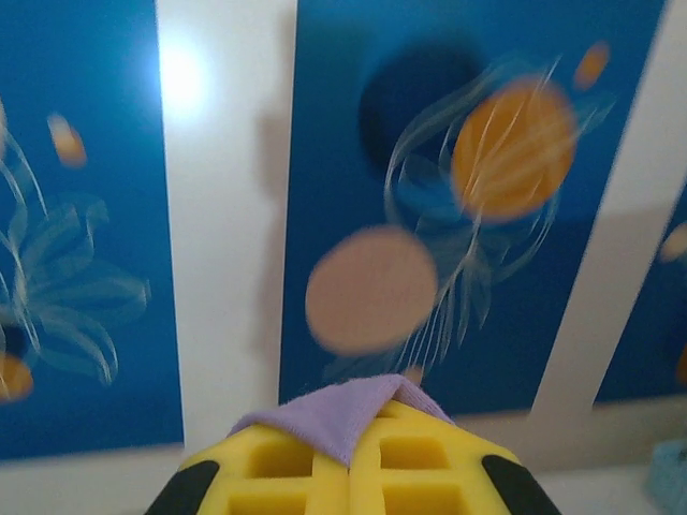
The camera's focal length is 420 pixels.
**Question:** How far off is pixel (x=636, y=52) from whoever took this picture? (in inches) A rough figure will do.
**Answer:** Maybe 19 in.

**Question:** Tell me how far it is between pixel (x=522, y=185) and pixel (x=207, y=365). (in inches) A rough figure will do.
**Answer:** Looks like 18 in.

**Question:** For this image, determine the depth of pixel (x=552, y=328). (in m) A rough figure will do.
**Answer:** About 0.63 m from the camera.

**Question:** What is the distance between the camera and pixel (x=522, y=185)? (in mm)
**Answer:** About 518 mm.

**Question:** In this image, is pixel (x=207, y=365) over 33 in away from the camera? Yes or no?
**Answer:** no

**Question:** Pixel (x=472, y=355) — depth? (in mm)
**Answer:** It's roughly 613 mm from the lens.

